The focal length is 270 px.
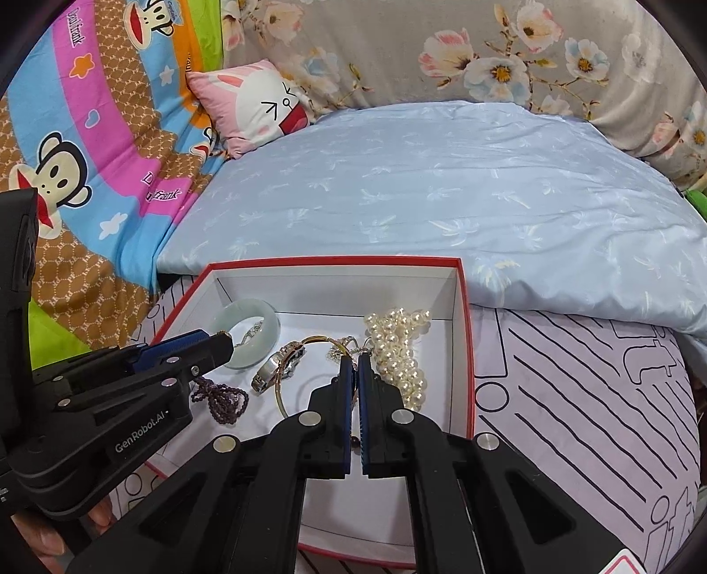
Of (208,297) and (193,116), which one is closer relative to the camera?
(208,297)

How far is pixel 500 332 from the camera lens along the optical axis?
0.20m

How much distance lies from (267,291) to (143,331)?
20.9 cm

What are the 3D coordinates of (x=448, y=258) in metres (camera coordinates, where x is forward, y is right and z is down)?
(0.182, 0.065, -0.027)

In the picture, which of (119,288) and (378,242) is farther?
(119,288)

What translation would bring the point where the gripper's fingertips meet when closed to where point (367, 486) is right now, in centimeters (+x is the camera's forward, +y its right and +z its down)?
(1.3, 0.7, 8.2)

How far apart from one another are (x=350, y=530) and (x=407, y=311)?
169mm

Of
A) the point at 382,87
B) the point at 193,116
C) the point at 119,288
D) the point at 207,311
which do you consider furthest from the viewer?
the point at 382,87

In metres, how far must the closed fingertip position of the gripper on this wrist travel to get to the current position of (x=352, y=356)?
0.09

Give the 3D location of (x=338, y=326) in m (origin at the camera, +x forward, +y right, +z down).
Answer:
(0.239, -0.015, 0.026)

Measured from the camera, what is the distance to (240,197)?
1.361ft

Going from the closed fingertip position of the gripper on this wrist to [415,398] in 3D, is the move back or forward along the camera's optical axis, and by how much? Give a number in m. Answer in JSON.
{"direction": "forward", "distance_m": 0.028}

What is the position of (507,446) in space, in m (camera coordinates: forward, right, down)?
(0.061, 0.043, 0.043)

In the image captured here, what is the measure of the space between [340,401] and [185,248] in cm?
35.6

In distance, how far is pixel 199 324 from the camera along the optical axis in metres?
0.23

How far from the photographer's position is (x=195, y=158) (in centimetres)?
51.0

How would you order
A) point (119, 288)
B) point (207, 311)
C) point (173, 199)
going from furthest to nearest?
point (173, 199)
point (119, 288)
point (207, 311)

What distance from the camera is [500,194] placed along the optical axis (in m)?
0.29

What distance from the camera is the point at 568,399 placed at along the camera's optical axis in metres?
0.15

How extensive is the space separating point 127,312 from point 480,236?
19.55 inches

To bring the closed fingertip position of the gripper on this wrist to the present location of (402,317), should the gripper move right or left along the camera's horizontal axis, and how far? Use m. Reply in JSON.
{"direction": "right", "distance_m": 0.034}

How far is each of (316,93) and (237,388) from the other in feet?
3.28

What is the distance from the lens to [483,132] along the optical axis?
0.52 metres

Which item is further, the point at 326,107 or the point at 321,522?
the point at 326,107

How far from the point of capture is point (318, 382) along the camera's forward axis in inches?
8.01

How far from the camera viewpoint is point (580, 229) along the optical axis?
8.90 inches

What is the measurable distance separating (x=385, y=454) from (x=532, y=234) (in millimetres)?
257
